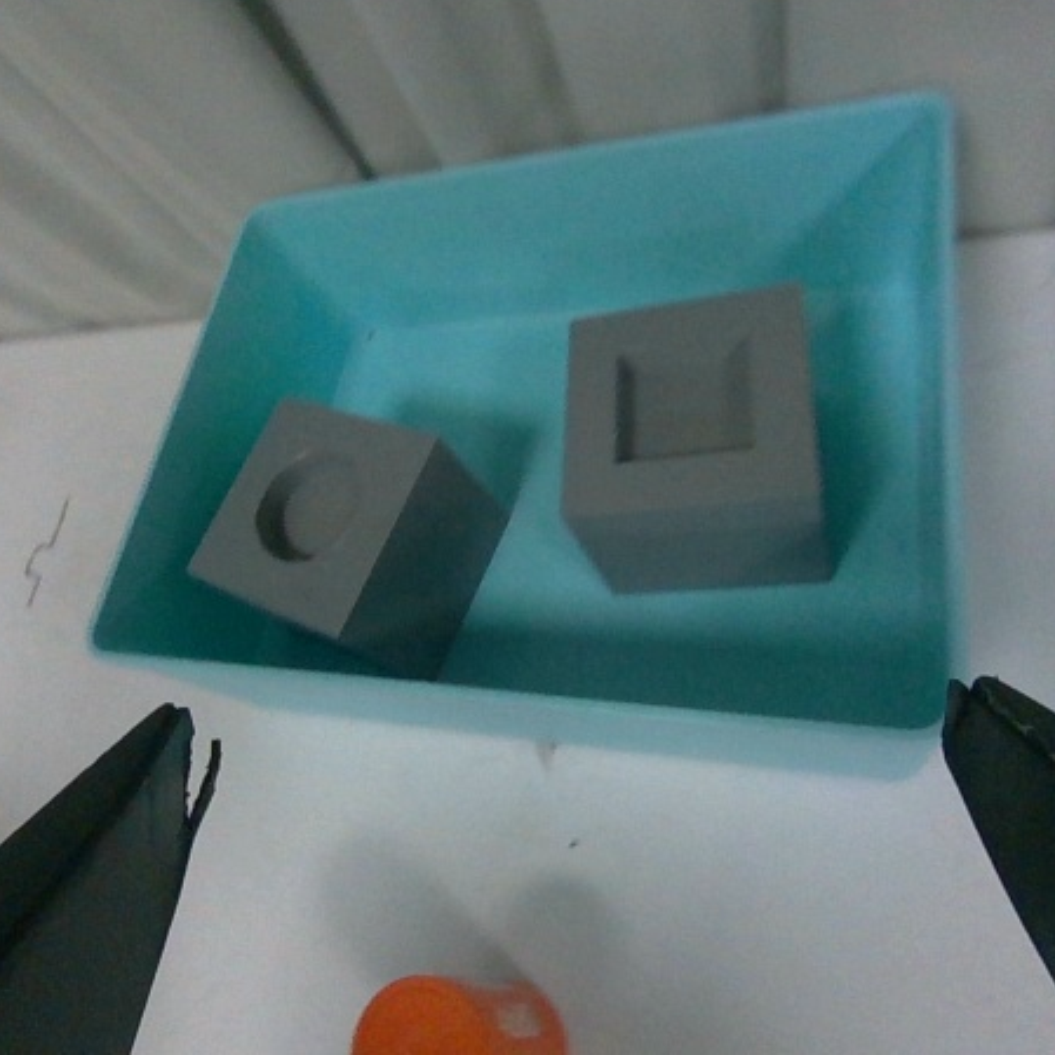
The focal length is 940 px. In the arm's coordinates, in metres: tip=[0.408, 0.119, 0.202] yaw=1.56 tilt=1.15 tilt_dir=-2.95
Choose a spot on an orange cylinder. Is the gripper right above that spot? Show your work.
Orange cylinder: at (461, 1020)
Where the gripper would land: (800, 988)
Gap right in the image ≈ -0.093 m
Gap up in the image ≈ -0.014 m
Image right, in the arm's axes = (cos(yaw), sin(yaw)) = (cos(1.56), sin(1.56)) = (0.011, 1.000)
Image up, in the arm's axes = (-sin(yaw), cos(yaw)) = (-1.000, 0.011)
Move = gap right × image right + gap up × image up = -0.093 × (0.011, 1.000) + (-0.014) × (-1.000, 0.011) = (0.013, -0.093) m
Target = tip + move = (0.408, 0.119) + (0.013, -0.093) = (0.421, 0.026) m
Distance to move = √(0.013² + (-0.093)²) = 0.094 m
Lined up (within 0.02 m)? 0.094 ≥ 0.02, so no
